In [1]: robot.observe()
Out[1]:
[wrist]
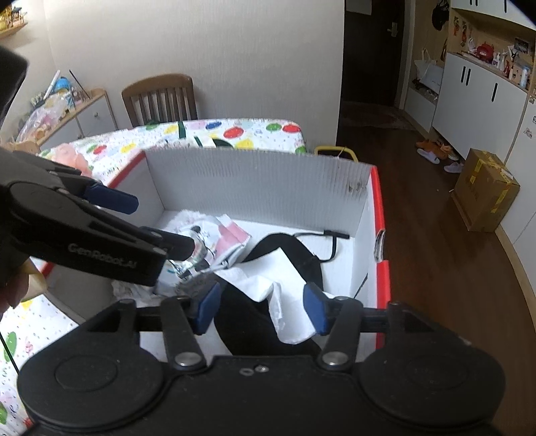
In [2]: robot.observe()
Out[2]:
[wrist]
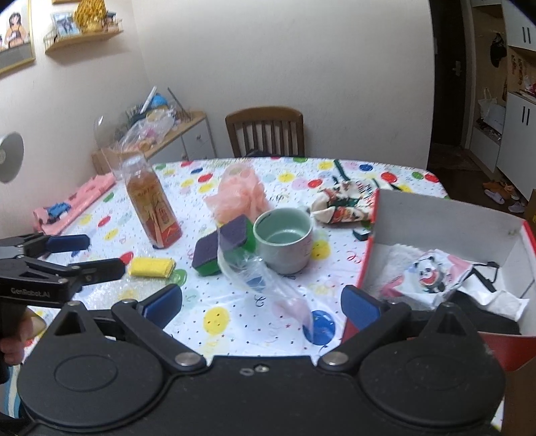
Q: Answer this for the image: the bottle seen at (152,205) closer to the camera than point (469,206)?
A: no
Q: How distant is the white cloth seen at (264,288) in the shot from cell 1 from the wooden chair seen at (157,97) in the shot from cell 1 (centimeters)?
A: 124.8
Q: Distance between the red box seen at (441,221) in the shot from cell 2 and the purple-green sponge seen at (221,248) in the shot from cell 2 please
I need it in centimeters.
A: 31.7
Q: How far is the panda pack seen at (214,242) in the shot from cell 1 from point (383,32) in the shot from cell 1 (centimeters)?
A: 285.8
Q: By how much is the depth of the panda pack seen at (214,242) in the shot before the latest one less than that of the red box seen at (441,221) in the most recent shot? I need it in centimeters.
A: 6.3
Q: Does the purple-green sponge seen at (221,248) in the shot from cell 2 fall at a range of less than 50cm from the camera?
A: yes
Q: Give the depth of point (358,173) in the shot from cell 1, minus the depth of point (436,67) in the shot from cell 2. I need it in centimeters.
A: -150.4
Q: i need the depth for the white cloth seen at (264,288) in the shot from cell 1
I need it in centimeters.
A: 20.1
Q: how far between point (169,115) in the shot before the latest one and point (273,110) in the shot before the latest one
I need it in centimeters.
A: 54.0
